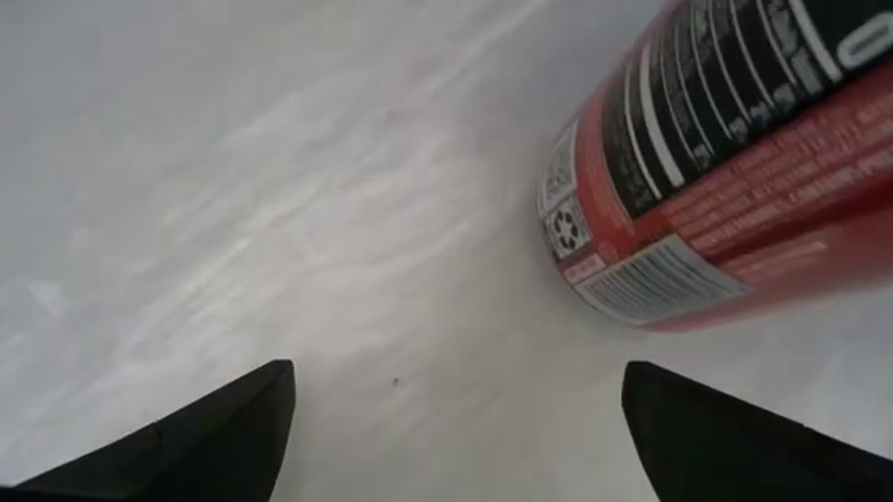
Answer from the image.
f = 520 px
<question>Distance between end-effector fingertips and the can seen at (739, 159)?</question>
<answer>6.5 cm</answer>
